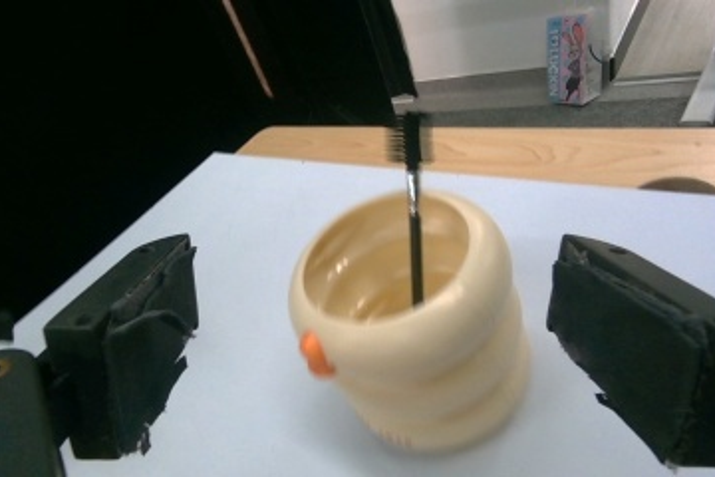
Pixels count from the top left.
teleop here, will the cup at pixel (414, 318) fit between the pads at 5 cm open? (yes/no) no
